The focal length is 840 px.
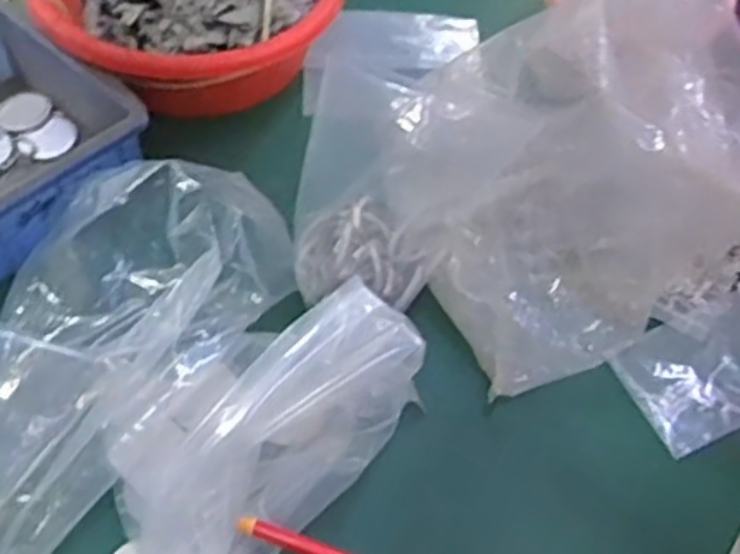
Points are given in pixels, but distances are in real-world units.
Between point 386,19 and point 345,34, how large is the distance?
4.0cm

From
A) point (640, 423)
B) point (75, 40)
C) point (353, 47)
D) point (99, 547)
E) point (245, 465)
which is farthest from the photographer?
point (353, 47)

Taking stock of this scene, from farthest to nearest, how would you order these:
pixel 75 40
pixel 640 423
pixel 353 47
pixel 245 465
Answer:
pixel 353 47
pixel 75 40
pixel 640 423
pixel 245 465

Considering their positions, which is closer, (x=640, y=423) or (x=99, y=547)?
(x=99, y=547)

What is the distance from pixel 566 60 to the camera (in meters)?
0.490

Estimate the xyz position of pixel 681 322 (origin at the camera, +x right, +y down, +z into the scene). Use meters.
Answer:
(0.205, 0.030, 0.549)

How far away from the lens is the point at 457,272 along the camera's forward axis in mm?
536

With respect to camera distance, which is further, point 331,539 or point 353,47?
point 353,47

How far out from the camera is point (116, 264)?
19.25 inches

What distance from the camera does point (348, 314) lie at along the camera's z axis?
410 millimetres

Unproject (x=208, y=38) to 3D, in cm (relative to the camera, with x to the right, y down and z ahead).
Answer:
(-11.2, -16.6, 58.6)

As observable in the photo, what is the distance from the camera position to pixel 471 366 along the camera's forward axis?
52.4 cm

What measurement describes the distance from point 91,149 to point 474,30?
34.4 centimetres

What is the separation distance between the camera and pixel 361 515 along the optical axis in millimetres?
471

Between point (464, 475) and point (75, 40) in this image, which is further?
point (75, 40)

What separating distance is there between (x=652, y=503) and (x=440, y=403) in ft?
0.456

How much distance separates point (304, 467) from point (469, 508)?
0.101 metres

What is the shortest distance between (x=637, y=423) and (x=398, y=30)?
37.3 centimetres

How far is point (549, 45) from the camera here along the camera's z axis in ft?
1.646

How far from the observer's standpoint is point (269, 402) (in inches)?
15.89

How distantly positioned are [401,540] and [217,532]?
0.112m

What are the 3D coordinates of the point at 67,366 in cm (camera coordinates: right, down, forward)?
(-16.8, 5.0, 47.1)

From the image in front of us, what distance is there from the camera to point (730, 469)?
0.498 meters
